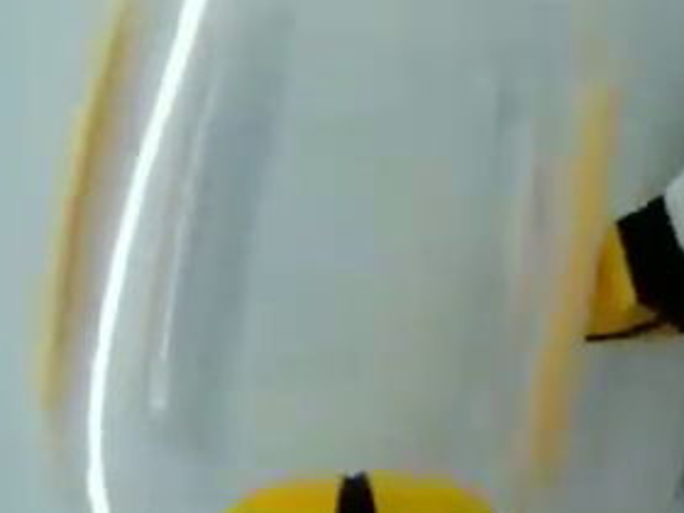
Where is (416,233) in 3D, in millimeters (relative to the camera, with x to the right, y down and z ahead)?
(29, -9, 201)

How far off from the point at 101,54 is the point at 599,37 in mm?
227

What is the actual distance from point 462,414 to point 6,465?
0.690 ft

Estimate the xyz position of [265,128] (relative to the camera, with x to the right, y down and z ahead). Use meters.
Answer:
(-0.030, -0.050, 0.196)

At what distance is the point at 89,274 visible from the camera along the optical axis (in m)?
0.192

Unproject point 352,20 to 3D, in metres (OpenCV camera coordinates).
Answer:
(0.004, -0.097, 0.198)

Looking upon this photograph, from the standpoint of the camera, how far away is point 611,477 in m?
0.211

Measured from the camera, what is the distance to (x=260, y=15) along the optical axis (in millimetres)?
195

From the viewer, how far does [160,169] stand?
19.3 cm

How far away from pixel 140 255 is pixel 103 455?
0.089 m

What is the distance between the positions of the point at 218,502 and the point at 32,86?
197mm

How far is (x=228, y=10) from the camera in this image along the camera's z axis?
0.194 m

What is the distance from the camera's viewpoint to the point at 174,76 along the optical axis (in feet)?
0.632

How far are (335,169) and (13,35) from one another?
16.4cm

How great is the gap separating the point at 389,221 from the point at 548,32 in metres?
0.115

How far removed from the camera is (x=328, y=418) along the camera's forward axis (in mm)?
200

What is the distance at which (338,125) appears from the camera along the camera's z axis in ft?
0.650

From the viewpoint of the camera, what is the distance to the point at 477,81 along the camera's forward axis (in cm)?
20.2
